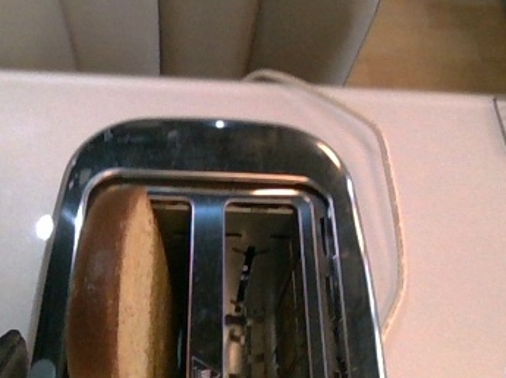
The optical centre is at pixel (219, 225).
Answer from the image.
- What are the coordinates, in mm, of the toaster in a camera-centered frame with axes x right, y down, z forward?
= (59, 56, 258)
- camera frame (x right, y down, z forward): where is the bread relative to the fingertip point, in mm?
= (-43, 19, 119)
